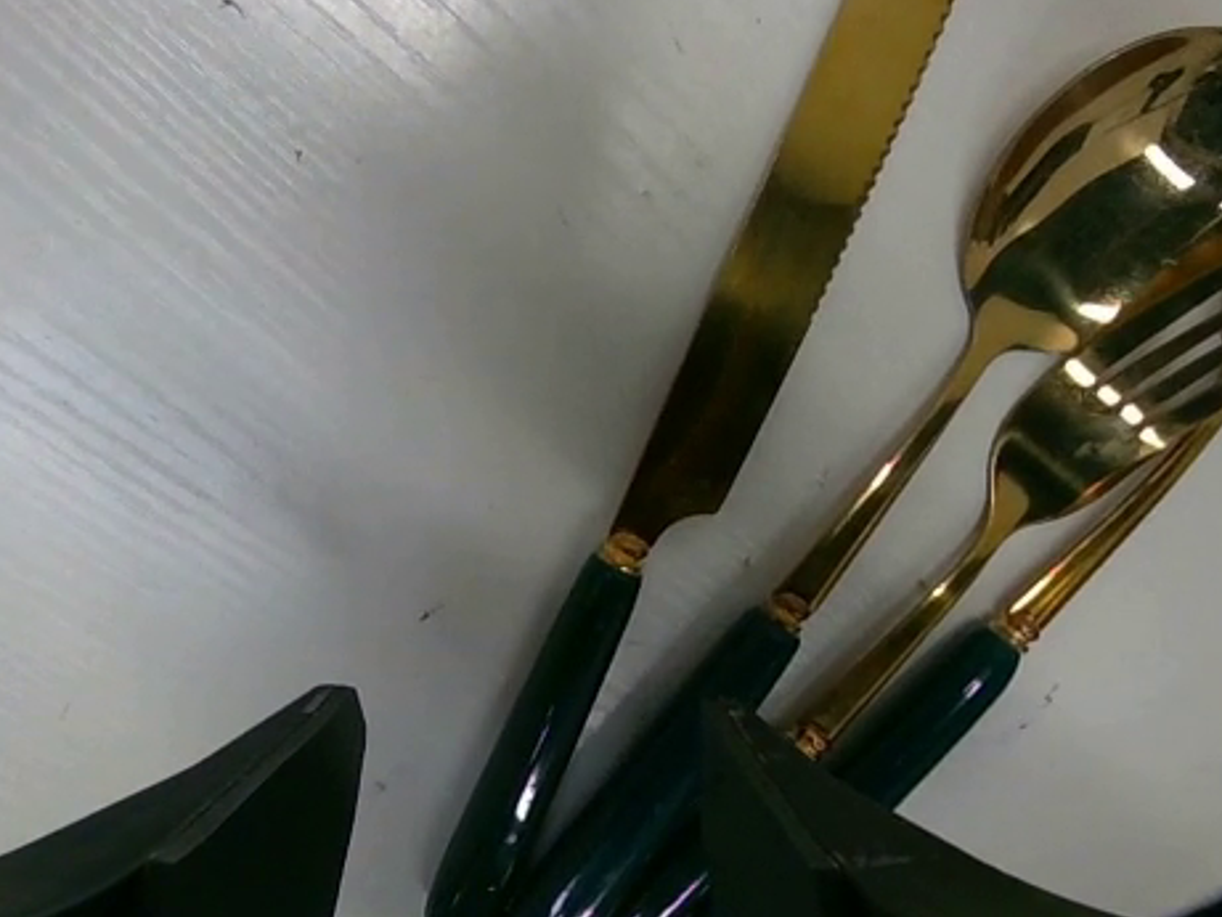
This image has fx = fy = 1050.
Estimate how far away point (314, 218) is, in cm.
14.8
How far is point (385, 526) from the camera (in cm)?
16.7
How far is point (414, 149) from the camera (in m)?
0.145
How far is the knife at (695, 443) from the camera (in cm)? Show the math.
Real size ~ 1.5 cm
Endpoints: (654, 424), (741, 465)
Size in the image = sqrt((741 - 654)**2 + (465 - 424)**2) = 96 px
Distance = focal length * real size / size in the image = 1050 * 1.5 / 96 = 16.4 cm
